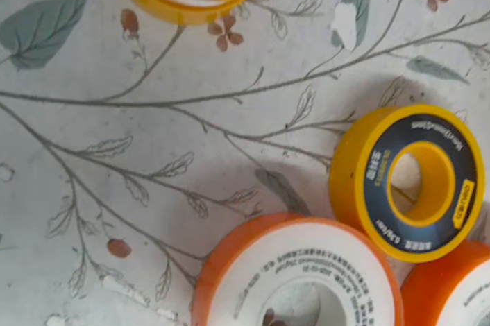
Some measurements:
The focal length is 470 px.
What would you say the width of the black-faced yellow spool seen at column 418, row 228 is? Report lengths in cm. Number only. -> 5.9
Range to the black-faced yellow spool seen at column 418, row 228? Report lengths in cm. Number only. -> 17.4
